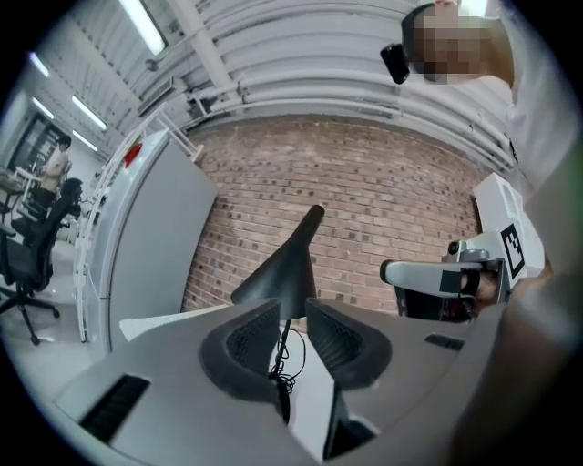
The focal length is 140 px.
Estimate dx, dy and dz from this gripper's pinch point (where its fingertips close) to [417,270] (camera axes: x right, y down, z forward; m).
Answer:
(0.109, -0.016, -0.011)

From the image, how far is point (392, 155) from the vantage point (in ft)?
2.879

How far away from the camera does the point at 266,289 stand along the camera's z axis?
18.4 centimetres

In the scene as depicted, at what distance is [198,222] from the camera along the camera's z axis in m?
0.815

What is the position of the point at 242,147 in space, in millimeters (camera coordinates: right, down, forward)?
(-472, -796, 1148)

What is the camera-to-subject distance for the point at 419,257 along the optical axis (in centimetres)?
64.9

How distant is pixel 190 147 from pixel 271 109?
1005 millimetres

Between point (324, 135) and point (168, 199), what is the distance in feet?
4.077

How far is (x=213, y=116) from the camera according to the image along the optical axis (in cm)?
149.1

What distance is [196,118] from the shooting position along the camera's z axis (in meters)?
1.288

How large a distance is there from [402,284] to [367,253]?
27.41 inches

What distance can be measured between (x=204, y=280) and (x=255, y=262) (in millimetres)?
414

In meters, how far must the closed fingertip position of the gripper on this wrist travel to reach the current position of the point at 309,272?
0.139

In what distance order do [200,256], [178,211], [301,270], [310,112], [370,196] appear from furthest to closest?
[310,112] > [200,256] > [370,196] > [178,211] > [301,270]

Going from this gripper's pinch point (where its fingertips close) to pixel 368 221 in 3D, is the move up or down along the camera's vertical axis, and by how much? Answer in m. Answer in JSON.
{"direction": "up", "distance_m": 0.112}

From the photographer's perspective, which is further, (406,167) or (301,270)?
(406,167)

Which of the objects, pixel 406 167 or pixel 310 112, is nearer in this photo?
pixel 406 167

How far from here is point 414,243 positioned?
2.225ft

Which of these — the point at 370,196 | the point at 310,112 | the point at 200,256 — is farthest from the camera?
the point at 310,112

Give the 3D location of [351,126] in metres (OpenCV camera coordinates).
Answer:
(0.541, -0.966, 1.031)

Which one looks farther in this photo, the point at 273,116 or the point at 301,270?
the point at 273,116

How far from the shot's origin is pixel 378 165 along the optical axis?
2.847ft

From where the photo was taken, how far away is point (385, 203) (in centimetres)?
77.9

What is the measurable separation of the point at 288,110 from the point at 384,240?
1.615 metres

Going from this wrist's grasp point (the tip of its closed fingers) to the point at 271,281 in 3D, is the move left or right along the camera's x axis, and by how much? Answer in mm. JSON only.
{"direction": "left", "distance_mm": 38}

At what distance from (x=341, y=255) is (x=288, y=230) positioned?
342 mm

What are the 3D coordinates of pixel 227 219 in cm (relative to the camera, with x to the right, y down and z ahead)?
(-46.8, -8.3, 93.2)
